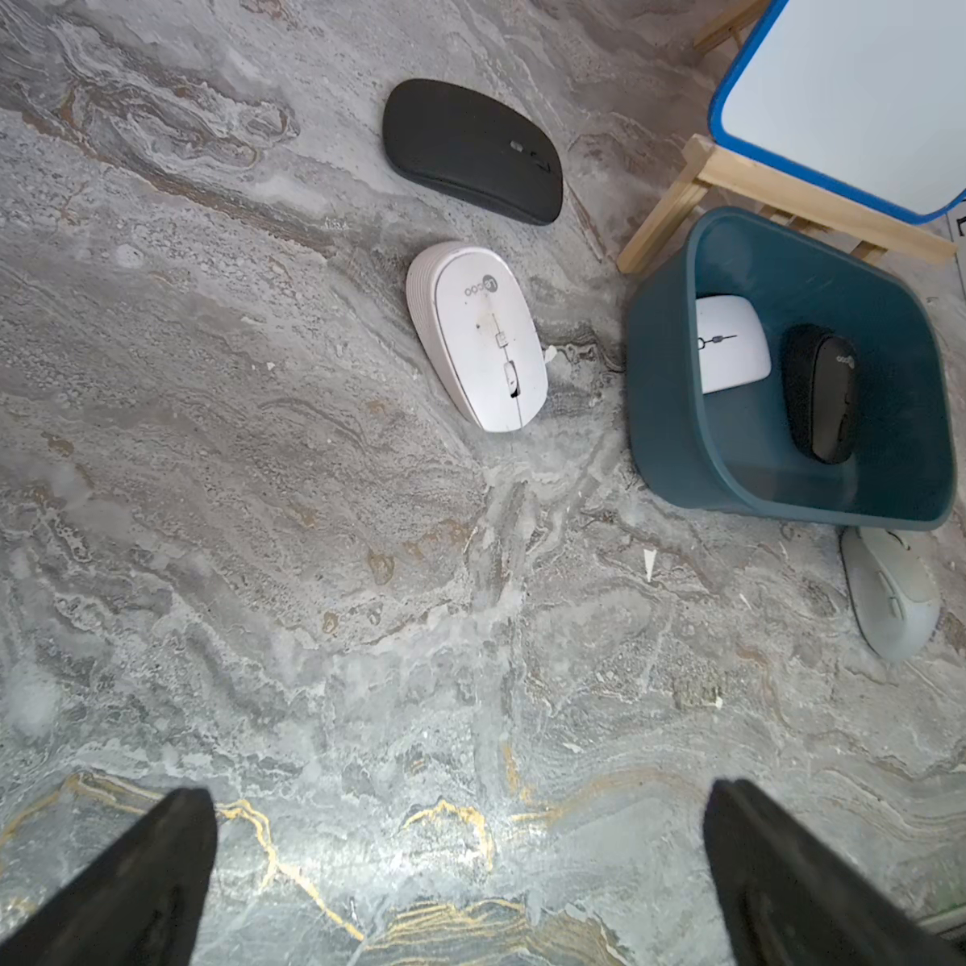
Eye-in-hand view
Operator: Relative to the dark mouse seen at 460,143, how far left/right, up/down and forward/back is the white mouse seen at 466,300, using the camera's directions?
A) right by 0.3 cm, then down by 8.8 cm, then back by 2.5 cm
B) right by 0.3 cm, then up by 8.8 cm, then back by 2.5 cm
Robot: A
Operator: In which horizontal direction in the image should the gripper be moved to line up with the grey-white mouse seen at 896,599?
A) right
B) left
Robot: A
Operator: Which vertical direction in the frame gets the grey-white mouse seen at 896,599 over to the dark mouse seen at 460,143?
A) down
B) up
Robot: B
